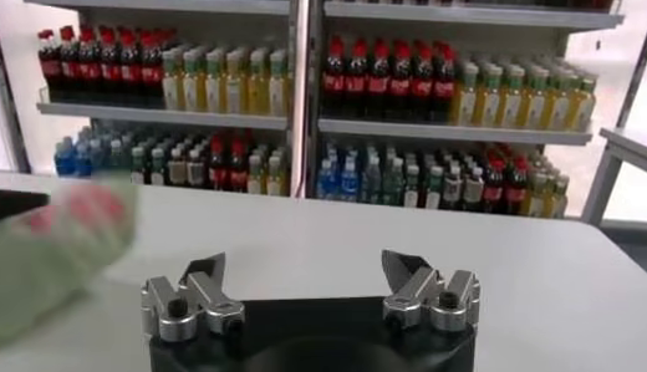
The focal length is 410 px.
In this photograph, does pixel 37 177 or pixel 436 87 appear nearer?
pixel 37 177

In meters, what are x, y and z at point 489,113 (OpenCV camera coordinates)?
(0.529, -0.229, 1.332)

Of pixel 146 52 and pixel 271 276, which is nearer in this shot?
pixel 271 276

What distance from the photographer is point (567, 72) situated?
1289 millimetres

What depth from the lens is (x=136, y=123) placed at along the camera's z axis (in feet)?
5.432

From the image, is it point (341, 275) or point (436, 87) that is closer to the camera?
point (341, 275)

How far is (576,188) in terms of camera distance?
1817 mm

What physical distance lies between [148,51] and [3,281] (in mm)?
1143

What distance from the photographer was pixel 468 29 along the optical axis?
61.04 inches

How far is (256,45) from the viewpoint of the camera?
62.97 inches

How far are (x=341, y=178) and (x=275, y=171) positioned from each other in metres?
0.230

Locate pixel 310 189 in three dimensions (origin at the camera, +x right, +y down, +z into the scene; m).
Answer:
(-0.046, 0.014, 1.429)

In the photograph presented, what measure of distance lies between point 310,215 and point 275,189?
0.906 meters

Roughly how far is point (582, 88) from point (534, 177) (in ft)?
0.990

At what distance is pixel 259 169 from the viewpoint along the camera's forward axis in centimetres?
144.6

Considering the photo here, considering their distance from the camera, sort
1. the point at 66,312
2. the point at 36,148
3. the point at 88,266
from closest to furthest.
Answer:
the point at 66,312, the point at 88,266, the point at 36,148

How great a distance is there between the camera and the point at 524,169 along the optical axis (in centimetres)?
138.5

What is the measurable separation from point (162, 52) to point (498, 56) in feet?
3.849

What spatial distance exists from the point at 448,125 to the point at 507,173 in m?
0.273

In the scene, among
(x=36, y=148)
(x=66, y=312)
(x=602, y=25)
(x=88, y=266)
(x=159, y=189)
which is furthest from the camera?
(x=36, y=148)

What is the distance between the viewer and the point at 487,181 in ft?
4.584

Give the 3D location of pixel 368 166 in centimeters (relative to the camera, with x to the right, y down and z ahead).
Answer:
(15.2, -6.6, 140.3)

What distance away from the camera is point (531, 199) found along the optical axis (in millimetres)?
1401
